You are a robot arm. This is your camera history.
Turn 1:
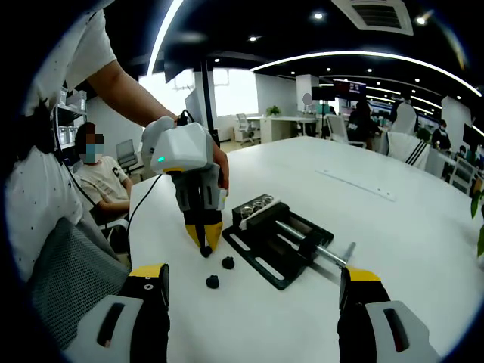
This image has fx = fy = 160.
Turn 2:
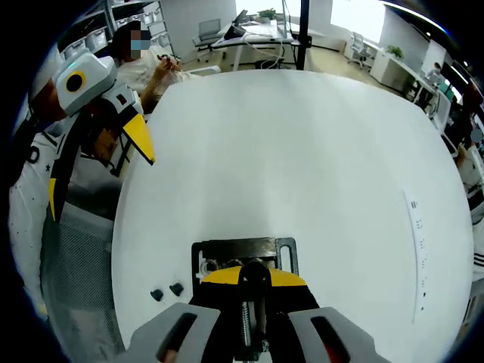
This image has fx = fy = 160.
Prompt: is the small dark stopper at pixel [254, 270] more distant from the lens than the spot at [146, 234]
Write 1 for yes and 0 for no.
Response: 0

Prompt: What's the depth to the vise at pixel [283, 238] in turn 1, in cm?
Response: 24.3

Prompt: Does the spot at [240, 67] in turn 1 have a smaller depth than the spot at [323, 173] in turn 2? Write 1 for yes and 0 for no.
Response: 0

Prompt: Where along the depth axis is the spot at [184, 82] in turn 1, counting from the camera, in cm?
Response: 338.4

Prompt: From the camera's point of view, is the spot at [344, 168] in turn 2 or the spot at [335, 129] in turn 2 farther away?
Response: spot at [335, 129] in turn 2

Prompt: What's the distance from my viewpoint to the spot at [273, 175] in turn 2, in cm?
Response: 24.5

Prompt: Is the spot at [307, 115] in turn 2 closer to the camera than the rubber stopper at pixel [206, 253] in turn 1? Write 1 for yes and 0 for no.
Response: 0

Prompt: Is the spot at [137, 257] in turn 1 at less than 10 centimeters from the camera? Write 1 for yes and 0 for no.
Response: 0

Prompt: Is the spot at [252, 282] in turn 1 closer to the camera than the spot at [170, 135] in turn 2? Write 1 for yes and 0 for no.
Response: 1

